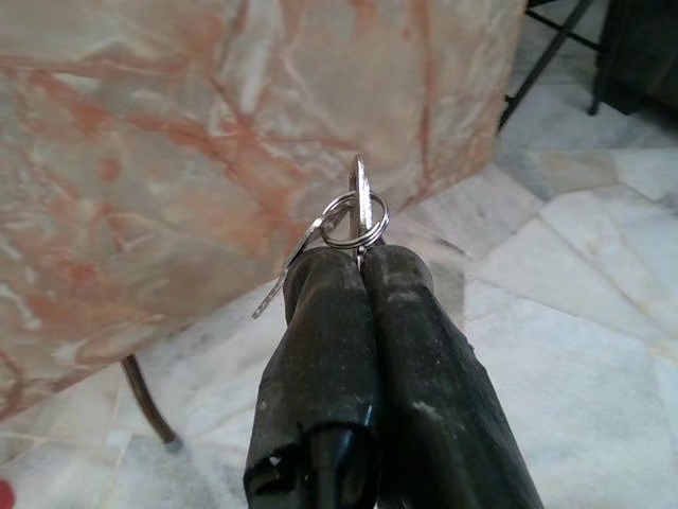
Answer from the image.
Estimate the camera's range to pixel (387, 492). Use centimeters. Number only.
=> 6.0
What's the range from the camera to pixel (172, 349)? Use centimeters. Number only.
=> 83.8
Of pixel (204, 39) and pixel (602, 244), is the latter farther from the camera?
=> Yes
Depth estimate for pixel (197, 115), please. Use centimeters. Number only.
=> 40.4
Distance from pixel (172, 349) to pixel (361, 101)? Use centimeters. Number only.
=> 61.4
Which object has the greater depth, pixel (361, 101) or pixel (47, 204)?
=> pixel (361, 101)
Can you estimate how far pixel (197, 115) is from pixel (47, 204)? Use centimeters. Number only.
=> 15.9
